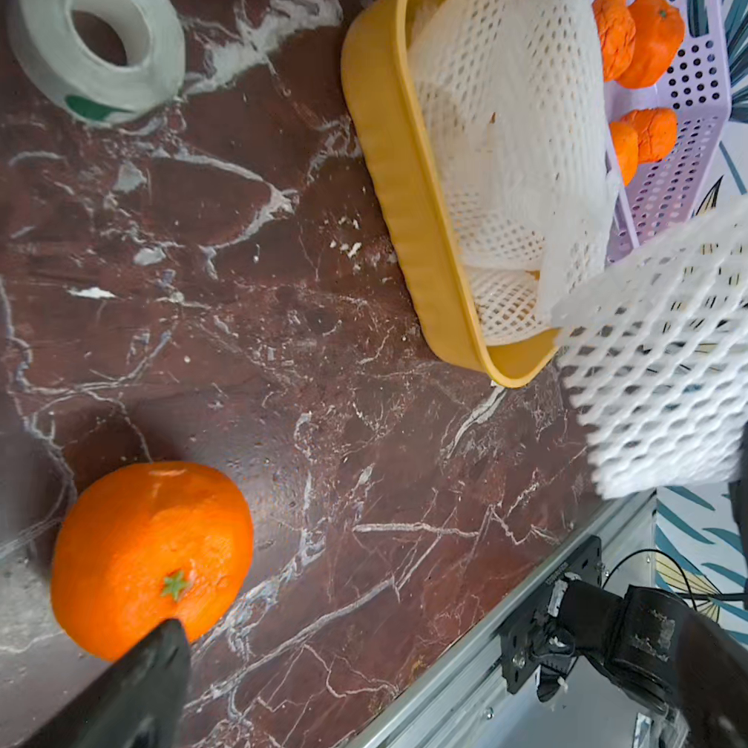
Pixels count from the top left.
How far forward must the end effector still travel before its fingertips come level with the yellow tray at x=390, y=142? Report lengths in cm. roughly 23.5 centimeters
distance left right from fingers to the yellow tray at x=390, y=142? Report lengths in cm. left 2.3 centimeters
